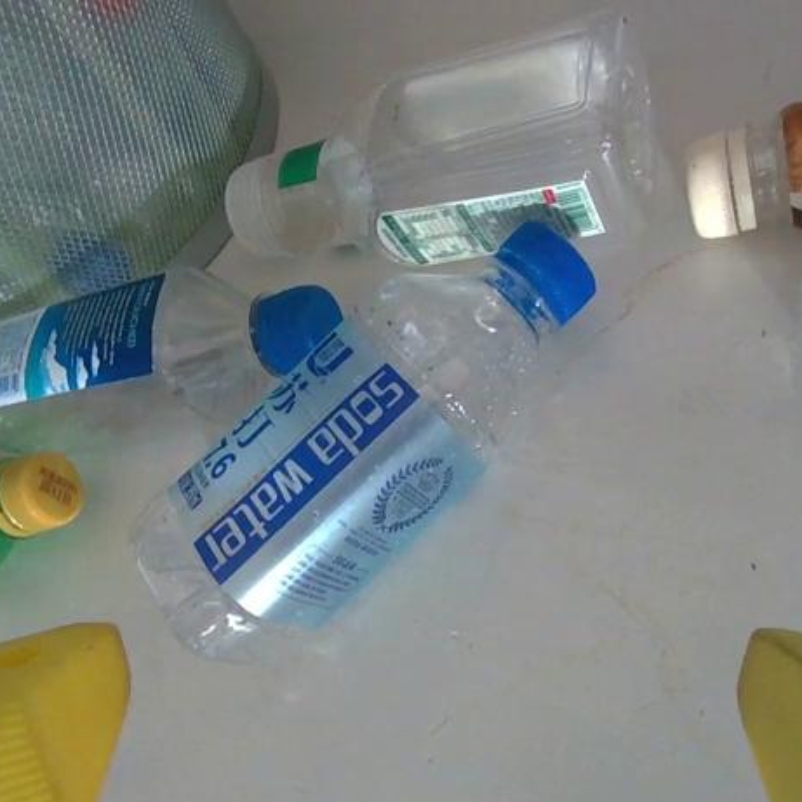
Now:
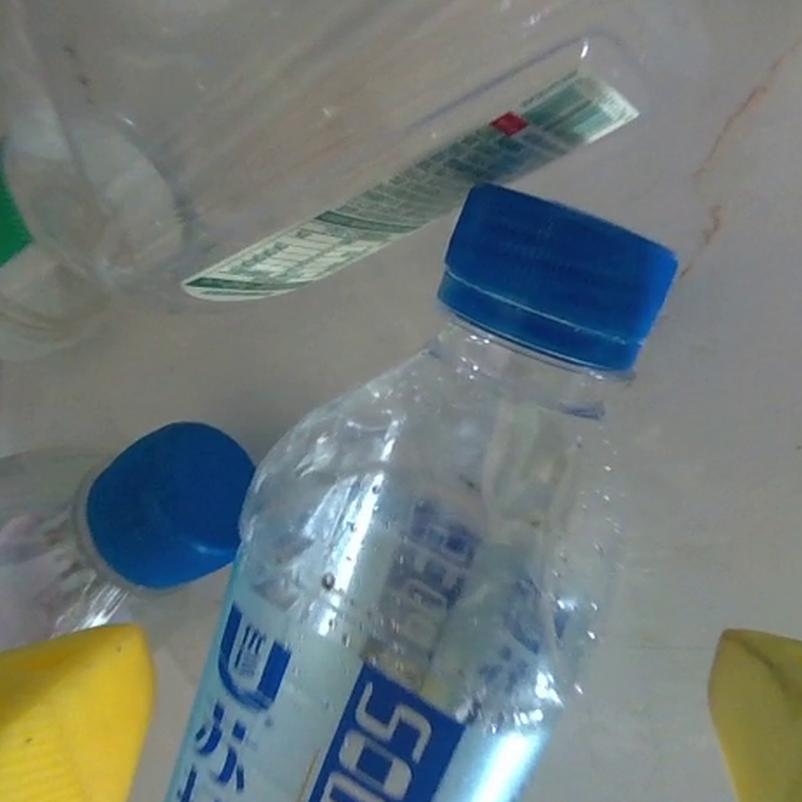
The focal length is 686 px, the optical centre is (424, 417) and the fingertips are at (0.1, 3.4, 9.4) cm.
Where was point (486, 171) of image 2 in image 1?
[534, 222]
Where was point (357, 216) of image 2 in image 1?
[471, 217]
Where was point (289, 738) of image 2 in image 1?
[329, 390]
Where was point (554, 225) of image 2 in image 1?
[554, 239]
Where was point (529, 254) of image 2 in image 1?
[541, 245]
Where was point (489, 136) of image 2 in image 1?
[540, 199]
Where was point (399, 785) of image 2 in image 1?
[373, 418]
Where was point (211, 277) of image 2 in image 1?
[393, 218]
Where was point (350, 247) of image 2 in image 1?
[458, 241]
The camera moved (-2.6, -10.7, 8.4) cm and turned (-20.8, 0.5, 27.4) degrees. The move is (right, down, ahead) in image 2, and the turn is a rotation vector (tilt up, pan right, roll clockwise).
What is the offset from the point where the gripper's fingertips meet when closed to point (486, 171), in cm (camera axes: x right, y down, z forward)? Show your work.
Same point in image 1: (534, 222)
Lens distortion: small
Corrected for the turn = (534, 222) rotated by (20.8, -0.5, -27.4) degrees = (360, -120)
Disparity in y = -120 − 171 = -291 px
Pixels from centre = -120 − 417 = -537 px
Depth = (focal length × move down − pixels from centre × move ahead) ÷ disparity = (686 × (-10.7) − (-537) × 8.4) ÷ (-291) = (-7340.2 − (-4510.8)) ÷ (-291) = -2829.4 ÷ (-291) = 9.7 cm
Right of the camera = (x − centre x) × depth ÷ focal length = (486 − 424) × 9.7 ÷ 686 = 0.9 cm
Down from the camera = (y − centre y) × depth ÷ focal length = (171 − 417) × 9.7 ÷ 686 = -3.5 cm
Offset = (right, down, depth) − fingertips = (0.9, -3.5, 9.7) − (0.1, 3.4, 9.4) = (0.8, -6.9, 0.3) cm
If I closed now, would that point be between the fingertips? no
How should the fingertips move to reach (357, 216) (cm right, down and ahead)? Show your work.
Same point in image 1: (471, 217)
Lens distortion: small
Corrected for the turn = (471, 217) rotated by (20.8, -0.5, -27.4) degrees = (290, -88)
Disparity in y = -88 − 216 = -304 px
Pixels from centre = -88 − 417 = -505 px
Depth = (focal length × move down − pixels from centre × move ahead) ÷ disparity = (686 × (-10.7) − (-505) × 8.4) ÷ (-304) = (-7340.2 − (-4242)) ÷ (-304) = -3098.2 ÷ (-304) = 10.2 cm
Right of the camera = (x − centre x) × depth ÷ focal length = (357 − 424) × 10.2 ÷ 686 = -1.0 cm
Down from the camera = (y − centre y) × depth ÷ focal length = (216 − 417) × 10.2 ÷ 686 = -3.0 cm
Offset = (right, down, depth) − fingertips = (-1.0, -3.0, 10.2) − (0.1, 3.4, 9.4) = (-1.1, -6.4, 0.8) cm
If I closed now, would that point be between the fingertips? no
